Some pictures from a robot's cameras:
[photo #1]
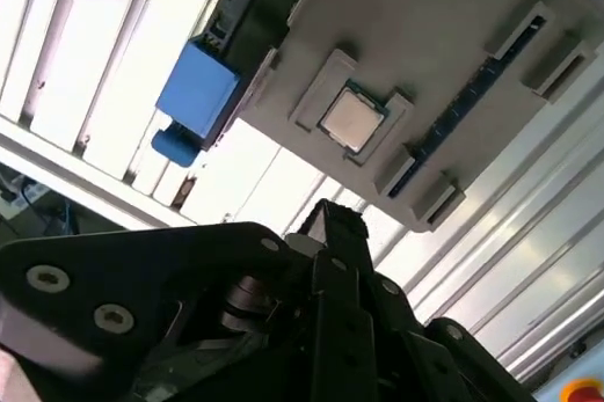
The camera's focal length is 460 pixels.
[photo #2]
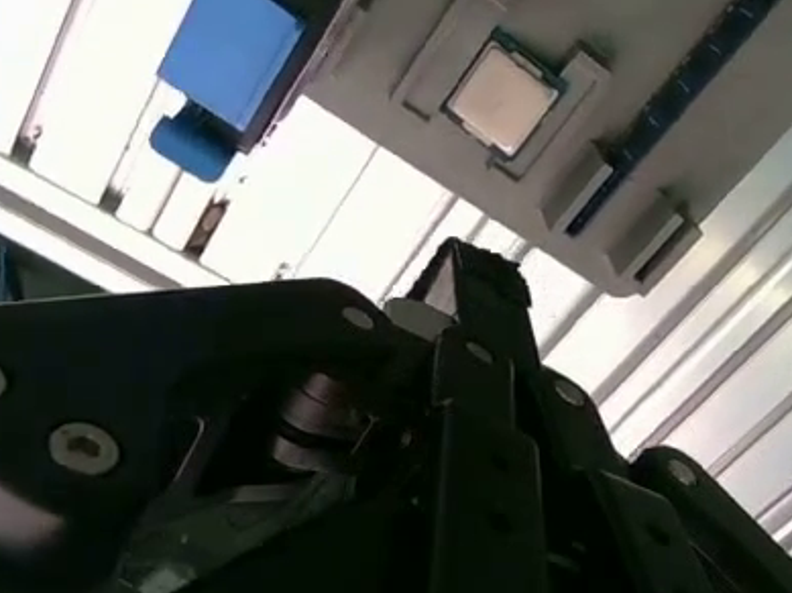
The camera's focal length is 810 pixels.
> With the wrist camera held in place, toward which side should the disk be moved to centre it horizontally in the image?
right
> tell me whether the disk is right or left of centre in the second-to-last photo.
left
